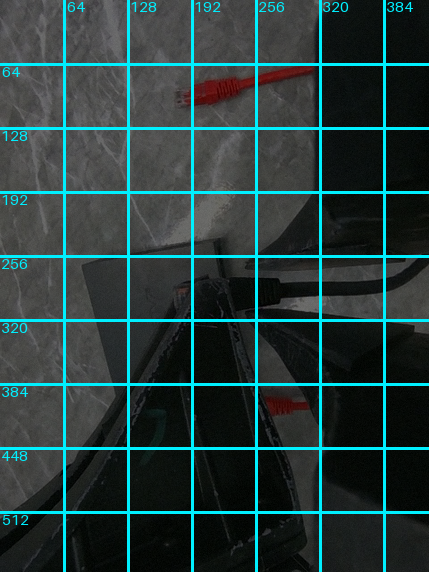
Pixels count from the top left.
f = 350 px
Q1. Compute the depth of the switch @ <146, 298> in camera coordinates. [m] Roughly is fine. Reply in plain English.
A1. It's 0.25 m away.

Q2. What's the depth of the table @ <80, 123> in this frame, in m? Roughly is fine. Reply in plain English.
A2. I'd say 0.26 m.

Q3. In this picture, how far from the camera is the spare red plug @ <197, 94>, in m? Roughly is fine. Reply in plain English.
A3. Around 0.23 m.

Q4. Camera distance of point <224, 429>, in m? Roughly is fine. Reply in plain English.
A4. Looks like 0.12 m.

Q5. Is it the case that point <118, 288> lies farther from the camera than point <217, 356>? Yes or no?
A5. Yes.

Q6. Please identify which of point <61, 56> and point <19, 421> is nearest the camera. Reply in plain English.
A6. Point <61, 56>.

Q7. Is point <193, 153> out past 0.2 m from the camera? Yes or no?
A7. Yes.

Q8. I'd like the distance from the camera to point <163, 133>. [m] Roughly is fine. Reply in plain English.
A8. Depth: 0.25 m.

